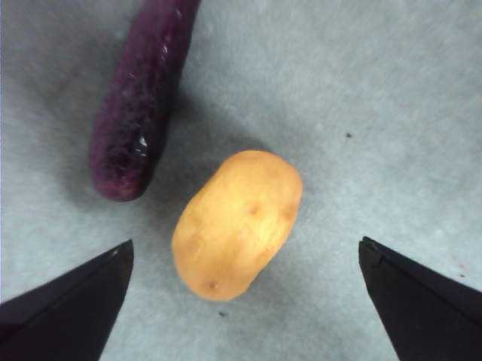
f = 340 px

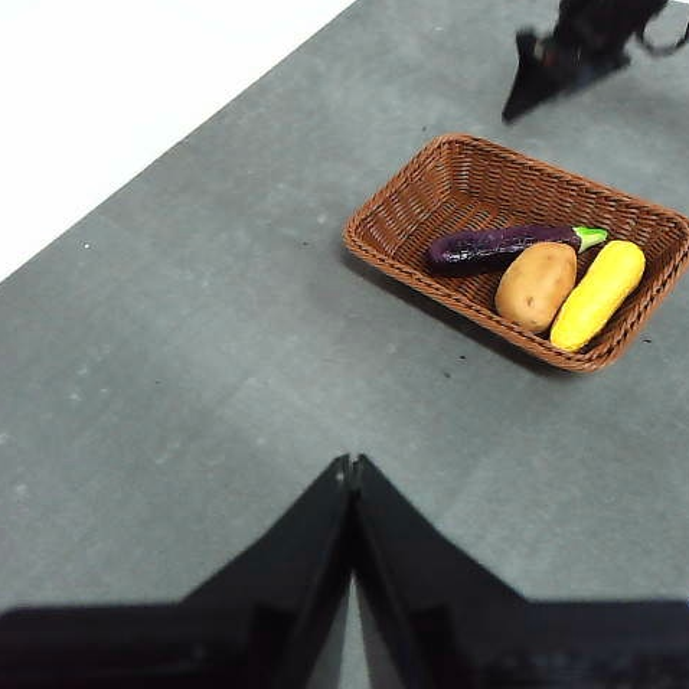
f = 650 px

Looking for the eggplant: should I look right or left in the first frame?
Left.
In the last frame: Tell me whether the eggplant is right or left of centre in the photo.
Right.
